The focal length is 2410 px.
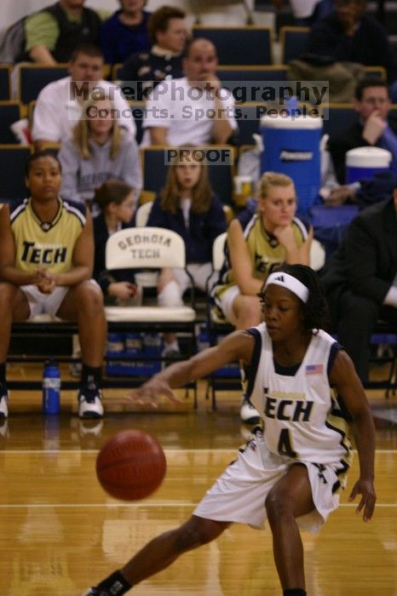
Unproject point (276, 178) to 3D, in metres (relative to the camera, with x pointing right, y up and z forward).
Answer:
(0.46, 0.70, 14.14)

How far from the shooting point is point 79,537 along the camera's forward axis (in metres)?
10.00

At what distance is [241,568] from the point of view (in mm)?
9340

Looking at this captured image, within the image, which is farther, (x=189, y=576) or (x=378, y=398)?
(x=378, y=398)

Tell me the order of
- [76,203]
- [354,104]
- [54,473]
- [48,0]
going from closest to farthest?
[54,473], [76,203], [354,104], [48,0]

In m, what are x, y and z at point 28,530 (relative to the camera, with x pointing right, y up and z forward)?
(-0.72, -0.98, 10.17)

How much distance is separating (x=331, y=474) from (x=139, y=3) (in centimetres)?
1290

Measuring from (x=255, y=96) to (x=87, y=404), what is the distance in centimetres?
608

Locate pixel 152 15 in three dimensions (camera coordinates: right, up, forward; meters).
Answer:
(-0.37, 2.29, 19.53)

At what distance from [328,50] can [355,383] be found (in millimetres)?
12382

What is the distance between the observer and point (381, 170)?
56.5ft

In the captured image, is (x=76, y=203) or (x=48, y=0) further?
(x=48, y=0)

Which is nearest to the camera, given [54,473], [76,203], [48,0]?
[54,473]

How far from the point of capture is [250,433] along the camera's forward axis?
13.5 m

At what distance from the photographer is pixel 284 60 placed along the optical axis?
69.5ft

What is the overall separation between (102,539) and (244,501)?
2047mm

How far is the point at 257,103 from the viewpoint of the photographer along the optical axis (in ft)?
63.1

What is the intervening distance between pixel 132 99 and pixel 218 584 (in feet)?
36.7

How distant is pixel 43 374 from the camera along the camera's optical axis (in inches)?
593

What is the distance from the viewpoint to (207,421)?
14.3 meters

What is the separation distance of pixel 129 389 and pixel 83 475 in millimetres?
3502

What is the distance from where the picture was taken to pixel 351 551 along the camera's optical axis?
9.74 meters

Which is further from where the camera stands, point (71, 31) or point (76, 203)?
point (71, 31)
